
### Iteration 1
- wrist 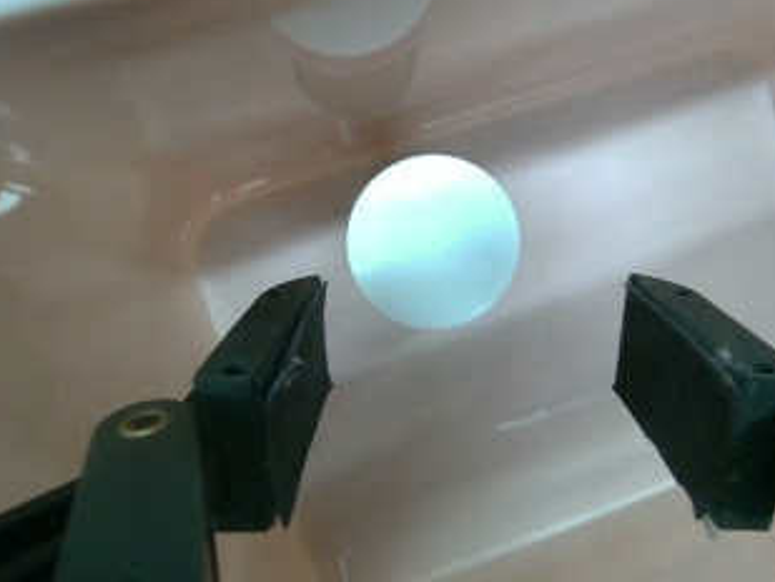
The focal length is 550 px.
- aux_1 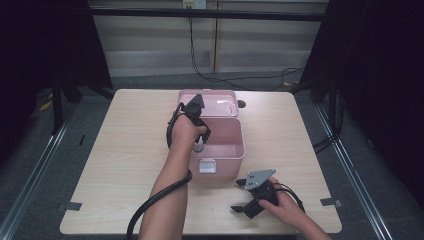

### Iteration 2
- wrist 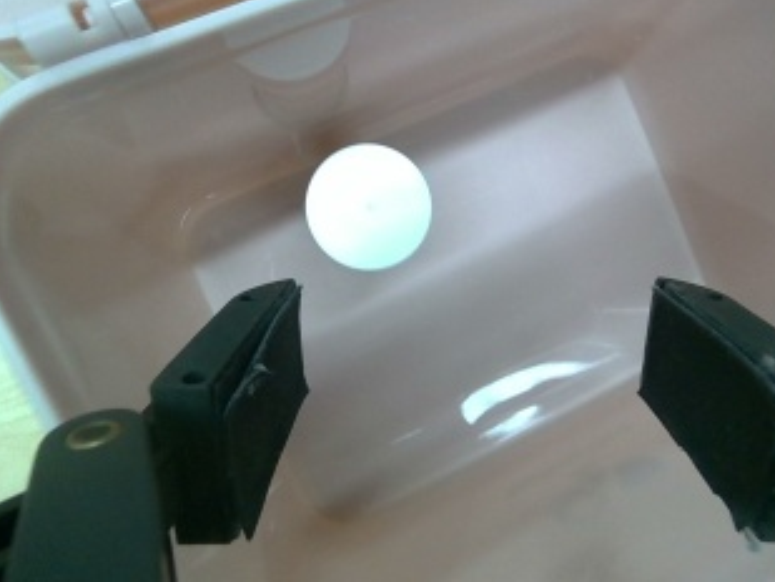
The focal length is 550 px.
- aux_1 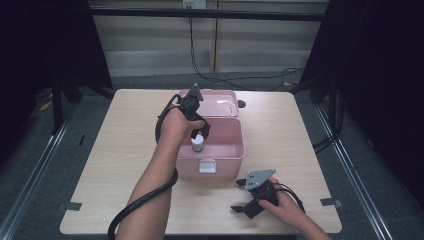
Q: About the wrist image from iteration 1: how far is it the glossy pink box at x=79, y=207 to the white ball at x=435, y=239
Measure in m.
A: 0.116 meters.
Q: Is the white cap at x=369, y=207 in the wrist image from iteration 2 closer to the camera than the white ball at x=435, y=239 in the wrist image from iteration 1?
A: No.
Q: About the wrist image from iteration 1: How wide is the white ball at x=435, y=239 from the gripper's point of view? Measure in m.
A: 0.040 meters.
